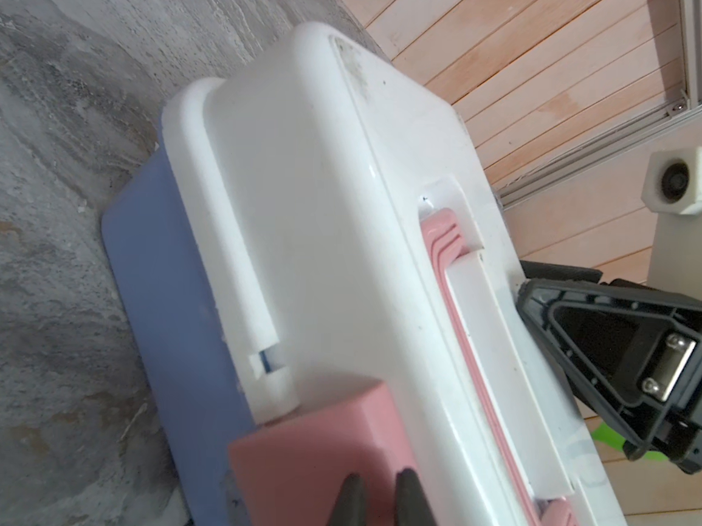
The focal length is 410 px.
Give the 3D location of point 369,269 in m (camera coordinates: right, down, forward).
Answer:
(0.005, 0.002, 0.107)

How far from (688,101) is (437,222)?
0.813 m

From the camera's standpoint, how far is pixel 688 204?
193 millimetres

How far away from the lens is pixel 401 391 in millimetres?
105

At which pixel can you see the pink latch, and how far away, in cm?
(307, 454), 10.3 cm

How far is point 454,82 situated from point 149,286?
63.0cm

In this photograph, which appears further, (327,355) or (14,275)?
(14,275)

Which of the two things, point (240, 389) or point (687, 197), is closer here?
point (240, 389)

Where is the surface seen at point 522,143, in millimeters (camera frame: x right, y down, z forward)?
(342, -222, 791)

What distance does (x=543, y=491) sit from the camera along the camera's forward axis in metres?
0.149

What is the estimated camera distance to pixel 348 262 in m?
0.110

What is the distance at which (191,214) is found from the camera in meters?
0.130

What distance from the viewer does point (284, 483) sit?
10.6 cm

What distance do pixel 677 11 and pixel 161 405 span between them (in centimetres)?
81.9

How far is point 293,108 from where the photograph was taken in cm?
11.7

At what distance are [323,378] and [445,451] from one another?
0.123ft

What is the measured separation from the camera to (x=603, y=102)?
721mm

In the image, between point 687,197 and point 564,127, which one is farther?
point 564,127
